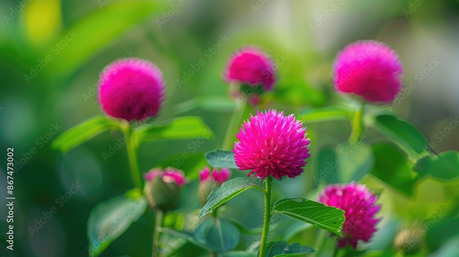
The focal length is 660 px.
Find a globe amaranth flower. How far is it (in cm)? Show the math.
Position in the image: (272, 145)
Edge pixels: (234, 144), (309, 148)
Size in the image = √((309 - 234)² + (148 - 144)²) = 75 px
Real size ≈ 2.1 cm
Distance from the camera = focal length · real size / size in the image = 660 · 2.1 / 75 = 18.5 cm
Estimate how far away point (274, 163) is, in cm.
18.3
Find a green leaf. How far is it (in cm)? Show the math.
Position in the image: (174, 130)
Edge pixels: (132, 133), (208, 127)
Size in the image = √((208 - 132)² + (133 - 127)²) = 76 px
Real size ≈ 2.9 cm
Distance from the camera = focal length · real size / size in the image = 660 · 2.9 / 76 = 25.2 cm
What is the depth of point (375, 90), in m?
0.252
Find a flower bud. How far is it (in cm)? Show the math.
Position in the image: (163, 188)
Edge pixels: (157, 208), (169, 167)
Size in the image = √((169 - 157)² + (208 - 167)²) = 43 px
Real size ≈ 1.4 cm
Distance from the camera = focal length · real size / size in the image = 660 · 1.4 / 43 = 21.5 cm
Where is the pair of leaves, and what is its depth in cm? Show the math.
Position in the image: (137, 134)
Edge pixels: (52, 142), (208, 127)
Size in the image = √((208 - 52)² + (142 - 127)²) = 157 px
Real size ≈ 6.0 cm
Distance from the camera = focal length · real size / size in the image = 660 · 6.0 / 157 = 25.2 cm
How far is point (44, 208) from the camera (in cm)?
30.9
